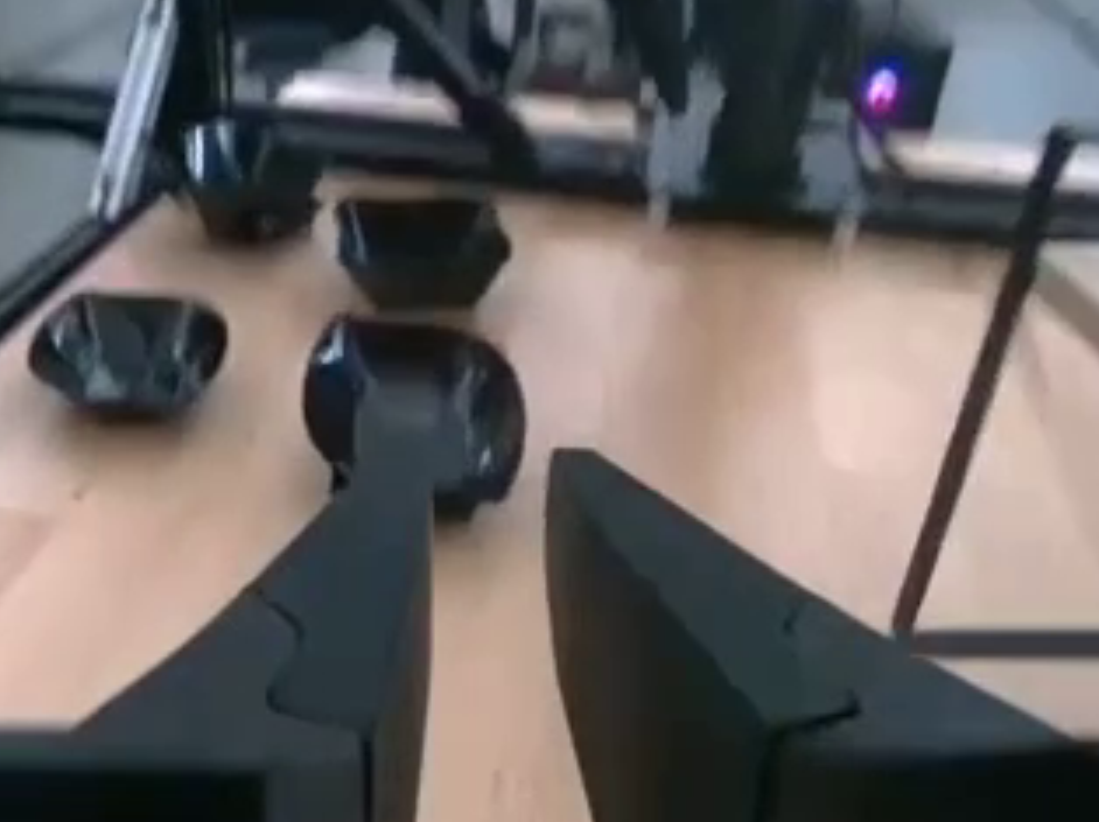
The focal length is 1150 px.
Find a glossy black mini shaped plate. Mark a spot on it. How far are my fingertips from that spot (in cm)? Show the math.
Where the fingertips would meet: at (491, 524), depth ≈ 10.9 cm
Glossy black mini shaped plate: at (124, 351), depth ≈ 49.3 cm
Ahead = object depth - fingertip depth = 49.3 - 10.9 = 38.4 cm
Right of the fingertips ≈ -12.1 cm
Down from the fingertips ≈ -0.9 cm
Total distance = √(ahead² + right² + down²) = √(38.4² + (-12.1)² + (-0.9)²) = 40.3 cm
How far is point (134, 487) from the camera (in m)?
0.444
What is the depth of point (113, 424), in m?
0.482
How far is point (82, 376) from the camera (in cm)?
47.6
